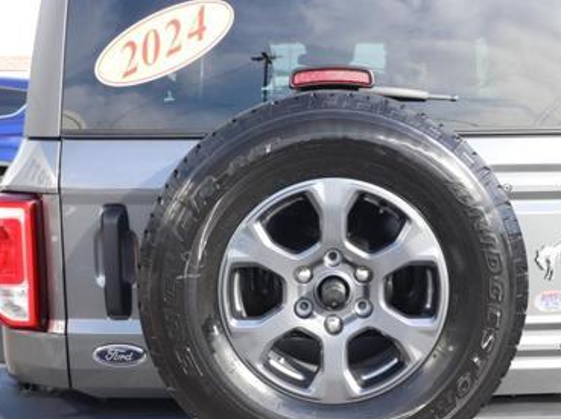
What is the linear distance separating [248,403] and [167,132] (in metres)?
0.85

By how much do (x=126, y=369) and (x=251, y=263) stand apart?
60 centimetres

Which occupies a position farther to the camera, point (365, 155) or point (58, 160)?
point (58, 160)

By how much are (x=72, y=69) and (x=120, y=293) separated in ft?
2.29

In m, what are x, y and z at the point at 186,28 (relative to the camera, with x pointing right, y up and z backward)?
(-0.28, 0.54, -2.53)

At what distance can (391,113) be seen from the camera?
211cm

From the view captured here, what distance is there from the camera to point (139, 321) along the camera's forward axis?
2445 millimetres

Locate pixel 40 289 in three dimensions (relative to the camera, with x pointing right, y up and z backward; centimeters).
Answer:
(-71, -24, -250)

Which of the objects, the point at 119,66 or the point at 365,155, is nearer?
the point at 365,155

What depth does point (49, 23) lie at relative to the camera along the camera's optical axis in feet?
8.45

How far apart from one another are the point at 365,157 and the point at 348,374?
57 centimetres

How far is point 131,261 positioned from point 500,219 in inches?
42.2

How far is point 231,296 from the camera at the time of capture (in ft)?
7.19

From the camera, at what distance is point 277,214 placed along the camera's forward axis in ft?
7.48

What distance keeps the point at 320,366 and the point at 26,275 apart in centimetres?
92

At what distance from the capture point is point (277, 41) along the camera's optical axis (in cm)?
254

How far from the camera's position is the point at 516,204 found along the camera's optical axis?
2.38 meters

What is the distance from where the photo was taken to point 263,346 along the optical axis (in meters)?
2.17

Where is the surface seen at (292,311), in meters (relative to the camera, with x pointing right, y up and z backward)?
(0.03, -0.27, -2.15)

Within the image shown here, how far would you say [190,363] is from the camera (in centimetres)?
212

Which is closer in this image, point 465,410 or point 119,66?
point 465,410
